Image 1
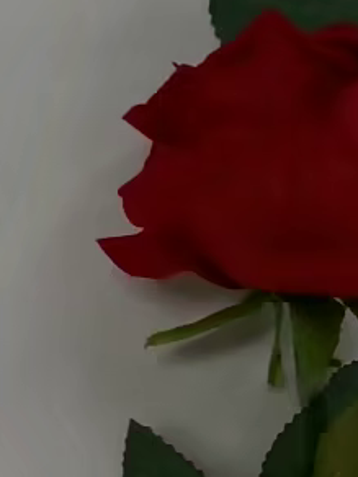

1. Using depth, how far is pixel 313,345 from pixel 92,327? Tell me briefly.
Best guess: 5.9 cm.
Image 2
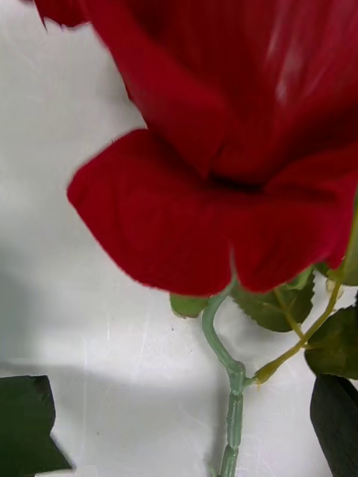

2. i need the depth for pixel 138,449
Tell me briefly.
Close to 12.1 cm.
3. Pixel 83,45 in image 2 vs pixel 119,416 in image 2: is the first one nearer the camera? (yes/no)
Yes
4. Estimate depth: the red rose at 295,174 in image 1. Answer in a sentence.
The depth is 13.1 cm.
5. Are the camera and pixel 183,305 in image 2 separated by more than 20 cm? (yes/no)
No
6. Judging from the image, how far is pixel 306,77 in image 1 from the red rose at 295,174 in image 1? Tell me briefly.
Roughly 2.1 cm in a straight line.
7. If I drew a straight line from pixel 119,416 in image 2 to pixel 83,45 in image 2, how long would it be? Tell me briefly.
Around 13.0 cm.
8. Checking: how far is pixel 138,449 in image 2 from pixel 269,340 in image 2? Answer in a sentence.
They're about 7.2 cm apart.
